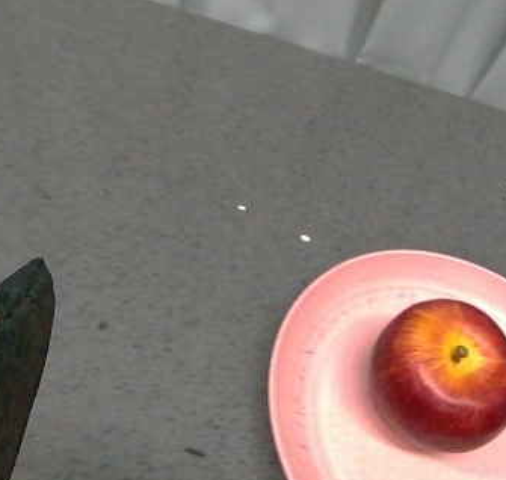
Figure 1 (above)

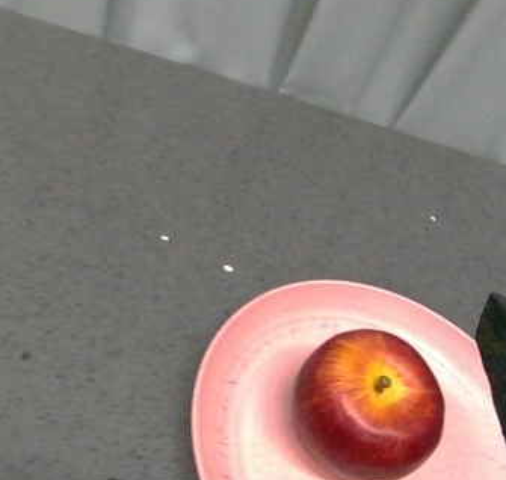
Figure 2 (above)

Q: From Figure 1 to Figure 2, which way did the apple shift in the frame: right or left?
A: left
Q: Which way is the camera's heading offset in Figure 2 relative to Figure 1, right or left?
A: right
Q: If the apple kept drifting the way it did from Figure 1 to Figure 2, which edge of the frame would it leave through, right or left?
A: left
